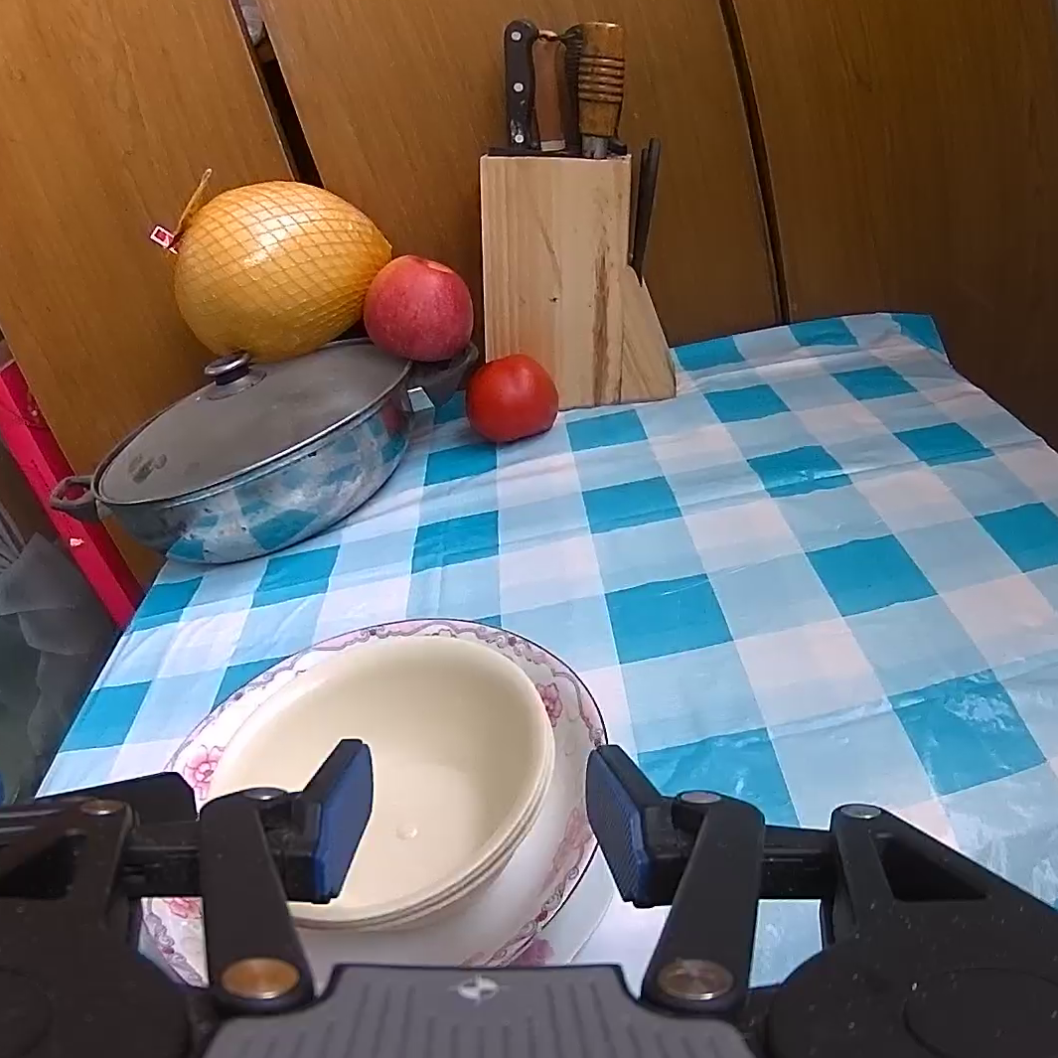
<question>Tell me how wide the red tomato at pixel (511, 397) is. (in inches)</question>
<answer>about 2.7 in</answer>
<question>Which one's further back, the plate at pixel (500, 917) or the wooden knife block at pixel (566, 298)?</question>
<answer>the wooden knife block</answer>
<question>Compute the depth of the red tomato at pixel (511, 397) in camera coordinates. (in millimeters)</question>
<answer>about 534 mm</answer>
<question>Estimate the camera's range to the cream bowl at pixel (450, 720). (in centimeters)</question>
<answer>about 23.6 cm</answer>
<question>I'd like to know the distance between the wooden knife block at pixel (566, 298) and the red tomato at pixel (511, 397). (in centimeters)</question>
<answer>about 9.2 cm</answer>
